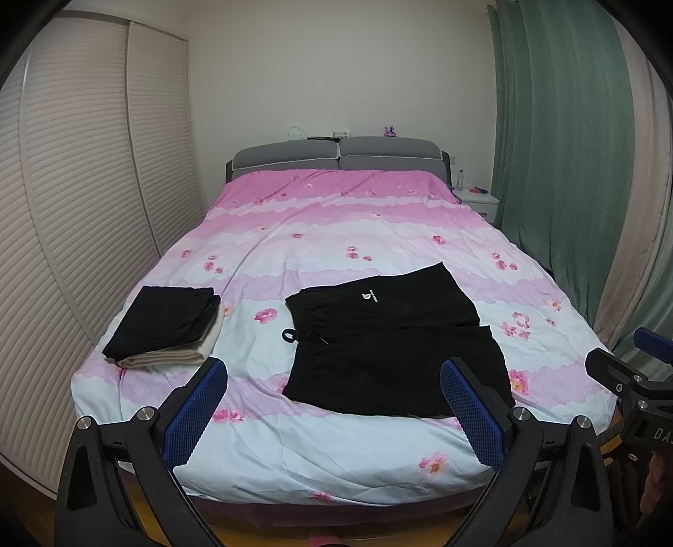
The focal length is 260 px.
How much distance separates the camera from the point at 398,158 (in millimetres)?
1900

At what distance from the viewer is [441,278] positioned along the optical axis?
2.592 feet

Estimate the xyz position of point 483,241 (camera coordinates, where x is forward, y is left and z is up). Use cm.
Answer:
(97.9, -64.5, 19.3)

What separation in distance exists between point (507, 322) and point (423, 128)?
2065mm

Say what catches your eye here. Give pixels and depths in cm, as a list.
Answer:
- bed (337,236): 104.3 cm

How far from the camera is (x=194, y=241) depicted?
1130 mm

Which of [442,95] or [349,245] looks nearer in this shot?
[349,245]

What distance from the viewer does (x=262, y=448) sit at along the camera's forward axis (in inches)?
16.18

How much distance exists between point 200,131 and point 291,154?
1013 mm

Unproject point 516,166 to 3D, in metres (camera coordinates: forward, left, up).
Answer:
(1.619, -1.530, 1.008)

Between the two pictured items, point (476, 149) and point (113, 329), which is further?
point (476, 149)

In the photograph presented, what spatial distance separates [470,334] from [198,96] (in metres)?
2.742

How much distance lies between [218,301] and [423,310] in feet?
1.982

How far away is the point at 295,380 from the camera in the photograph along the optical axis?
0.540 m

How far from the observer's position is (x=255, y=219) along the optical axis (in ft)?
4.119

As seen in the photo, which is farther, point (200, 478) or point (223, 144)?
point (223, 144)

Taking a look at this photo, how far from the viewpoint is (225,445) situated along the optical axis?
0.415 m

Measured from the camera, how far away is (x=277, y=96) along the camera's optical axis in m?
1.824
